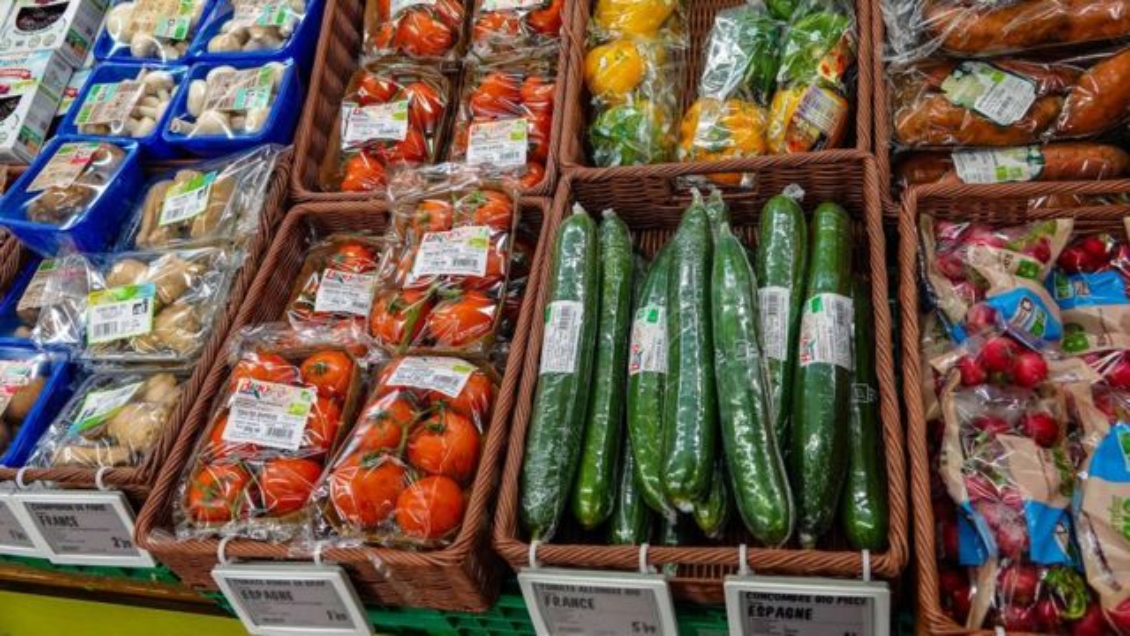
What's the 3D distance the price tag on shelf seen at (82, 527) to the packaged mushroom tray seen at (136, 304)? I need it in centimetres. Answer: 22.4 centimetres
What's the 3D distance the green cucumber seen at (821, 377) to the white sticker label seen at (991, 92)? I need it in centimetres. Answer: 32.3 centimetres
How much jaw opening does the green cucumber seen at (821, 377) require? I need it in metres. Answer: 0.040 metres
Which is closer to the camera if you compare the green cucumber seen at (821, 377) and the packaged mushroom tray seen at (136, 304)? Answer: the green cucumber
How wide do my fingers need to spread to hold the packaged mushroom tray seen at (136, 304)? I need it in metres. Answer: 0.104 metres
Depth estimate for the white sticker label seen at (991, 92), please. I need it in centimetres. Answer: 101.2 centimetres
